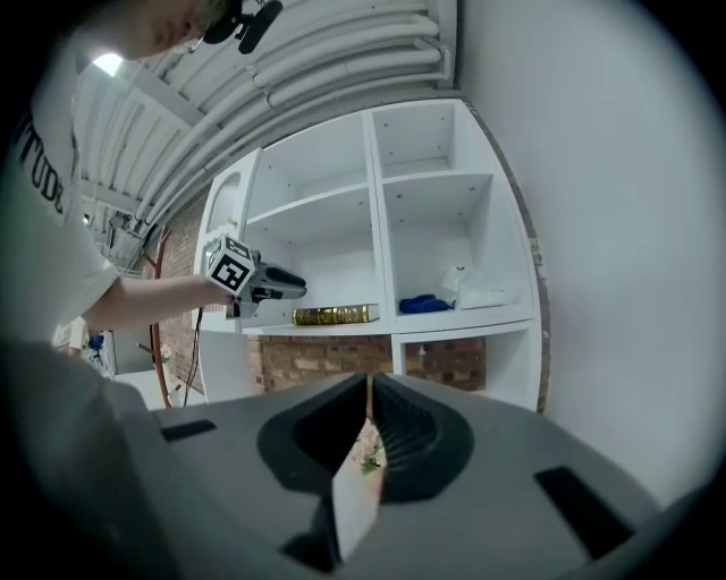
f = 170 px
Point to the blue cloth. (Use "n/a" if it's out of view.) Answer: [427, 304]
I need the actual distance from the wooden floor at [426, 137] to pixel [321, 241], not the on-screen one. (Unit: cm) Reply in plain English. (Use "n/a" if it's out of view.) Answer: n/a
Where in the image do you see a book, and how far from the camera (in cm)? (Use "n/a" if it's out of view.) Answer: [331, 314], 42.6cm
